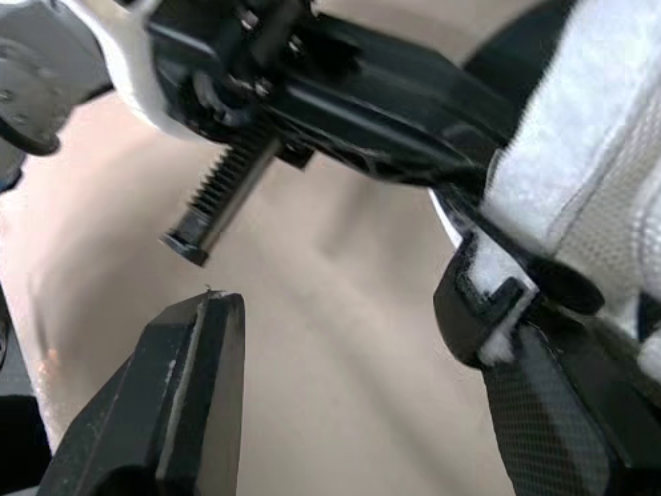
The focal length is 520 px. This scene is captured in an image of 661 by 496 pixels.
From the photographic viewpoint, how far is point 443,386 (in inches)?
5.45

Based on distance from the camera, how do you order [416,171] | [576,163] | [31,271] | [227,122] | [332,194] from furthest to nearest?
[31,271], [332,194], [227,122], [416,171], [576,163]

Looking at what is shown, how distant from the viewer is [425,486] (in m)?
0.130

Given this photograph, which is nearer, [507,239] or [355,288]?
[507,239]

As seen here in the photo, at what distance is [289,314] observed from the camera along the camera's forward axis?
0.179 meters

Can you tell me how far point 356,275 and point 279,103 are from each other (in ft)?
0.221

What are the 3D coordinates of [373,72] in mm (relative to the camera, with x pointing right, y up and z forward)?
(9, 37, 110)

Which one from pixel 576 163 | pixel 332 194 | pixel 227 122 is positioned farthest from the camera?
pixel 332 194

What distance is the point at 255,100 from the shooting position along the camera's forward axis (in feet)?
0.409

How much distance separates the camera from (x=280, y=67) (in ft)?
0.392

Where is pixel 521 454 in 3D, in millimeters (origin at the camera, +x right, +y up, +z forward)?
(28, -30, 77)

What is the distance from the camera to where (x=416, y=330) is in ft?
0.489

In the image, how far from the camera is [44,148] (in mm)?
186

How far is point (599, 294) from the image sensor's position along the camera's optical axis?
0.223ft

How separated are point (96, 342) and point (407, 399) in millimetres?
164

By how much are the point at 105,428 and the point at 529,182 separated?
0.062 metres

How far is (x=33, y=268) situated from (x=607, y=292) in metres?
0.328

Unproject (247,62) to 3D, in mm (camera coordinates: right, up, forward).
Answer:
(-19, 41, 114)

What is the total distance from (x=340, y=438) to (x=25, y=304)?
240 mm

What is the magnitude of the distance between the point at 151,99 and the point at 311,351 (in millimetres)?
90

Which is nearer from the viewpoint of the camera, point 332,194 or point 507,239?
point 507,239

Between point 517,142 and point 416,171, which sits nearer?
point 517,142

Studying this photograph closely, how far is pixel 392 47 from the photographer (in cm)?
11.2
